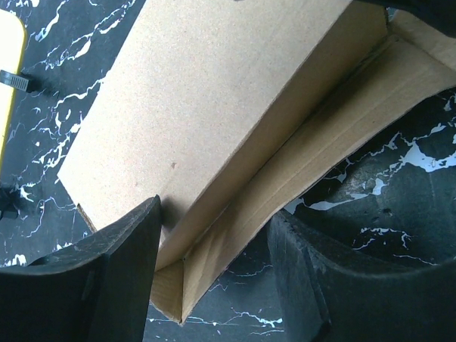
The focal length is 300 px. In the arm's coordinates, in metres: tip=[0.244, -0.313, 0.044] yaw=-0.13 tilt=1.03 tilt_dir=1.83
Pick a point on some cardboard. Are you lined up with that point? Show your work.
Cardboard: at (215, 79)
Spot straight below the gripper: (214, 209)
Offset right in the image ≈ 0.014 m
Offset up in the image ≈ 0.057 m
Image right, in the arm's axes = (cos(yaw), sin(yaw)) = (cos(-0.13), sin(-0.13)) = (0.992, -0.130)
Image up, in the arm's axes = (-sin(yaw), cos(yaw)) = (0.130, 0.992)
Move = offset right · image right + offset up · image up = 0.014 · (0.992, -0.130) + 0.057 · (0.130, 0.992) = (0.021, 0.055) m
Goal = tip + move = (0.244, -0.313) + (0.021, 0.055) = (0.265, -0.258) m
Distance to move = √(0.021² + 0.055²) = 0.059 m
Lined up (within 0.02 m)? 0.059 ≥ 0.02, so no
